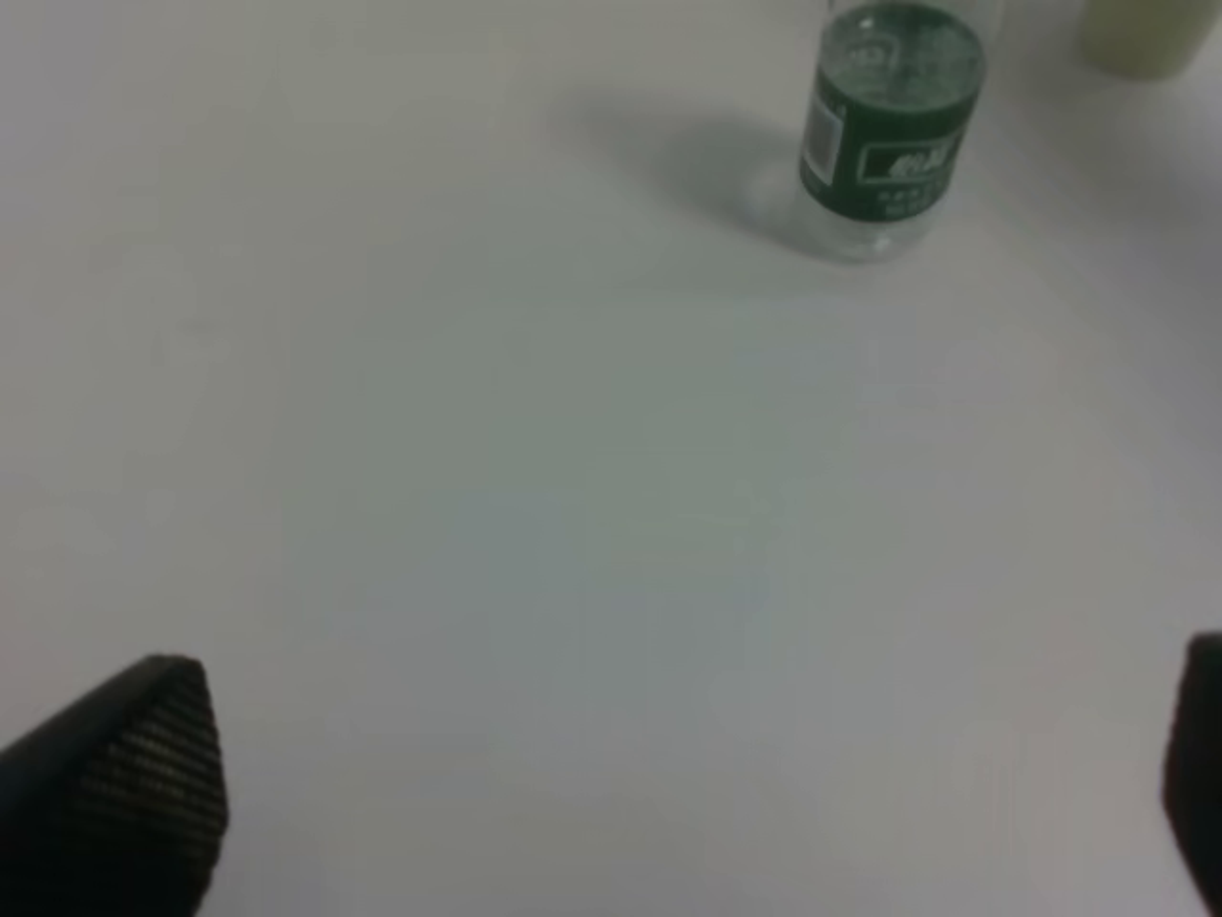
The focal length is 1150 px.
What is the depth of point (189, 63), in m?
0.483
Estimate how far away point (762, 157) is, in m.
0.455
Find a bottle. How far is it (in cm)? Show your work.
Location: (902, 62)
Opposite edges: (810, 110), (962, 137)
Span in the image = √((962 - 810)² + (137 - 110)²) = 154 px
True span ≈ 4.9 cm
Depth = focal length · true span / span in the image = 1150 · 4.9 / 154 = 36.6 cm
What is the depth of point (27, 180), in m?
0.437
